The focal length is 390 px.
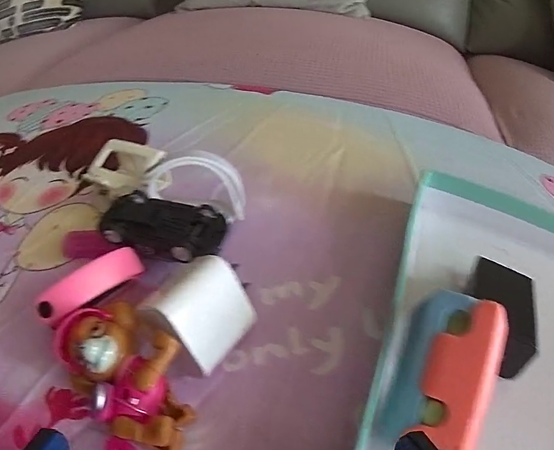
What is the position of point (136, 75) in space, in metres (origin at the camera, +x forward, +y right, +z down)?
(0.495, -0.182, -0.216)

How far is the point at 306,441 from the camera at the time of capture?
0.151 meters

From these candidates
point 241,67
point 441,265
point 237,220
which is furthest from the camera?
point 241,67

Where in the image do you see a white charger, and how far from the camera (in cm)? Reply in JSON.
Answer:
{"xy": [205, 315], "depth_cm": 16.5}

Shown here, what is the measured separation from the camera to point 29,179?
292 millimetres

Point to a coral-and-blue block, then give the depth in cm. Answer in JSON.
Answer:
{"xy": [464, 372], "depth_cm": 13.5}

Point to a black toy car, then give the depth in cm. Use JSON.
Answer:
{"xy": [164, 225], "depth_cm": 20.6}

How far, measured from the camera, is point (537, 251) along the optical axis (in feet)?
0.773

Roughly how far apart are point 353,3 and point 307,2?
0.310ft

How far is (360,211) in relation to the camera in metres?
0.259

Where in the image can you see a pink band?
(94,283)

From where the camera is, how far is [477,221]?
248mm

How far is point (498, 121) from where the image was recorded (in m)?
0.497

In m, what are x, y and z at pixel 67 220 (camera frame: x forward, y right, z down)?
(0.256, -0.149, -0.009)

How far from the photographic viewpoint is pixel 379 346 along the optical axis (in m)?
0.187

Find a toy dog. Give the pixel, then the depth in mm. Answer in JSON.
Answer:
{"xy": [119, 372], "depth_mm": 149}

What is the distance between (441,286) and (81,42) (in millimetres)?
899

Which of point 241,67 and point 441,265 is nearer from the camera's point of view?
point 441,265

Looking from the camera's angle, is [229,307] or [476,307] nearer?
[476,307]

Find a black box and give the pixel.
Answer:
(509, 308)

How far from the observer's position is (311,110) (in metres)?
0.369

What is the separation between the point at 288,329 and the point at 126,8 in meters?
1.115

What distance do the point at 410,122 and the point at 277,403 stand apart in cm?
30.7
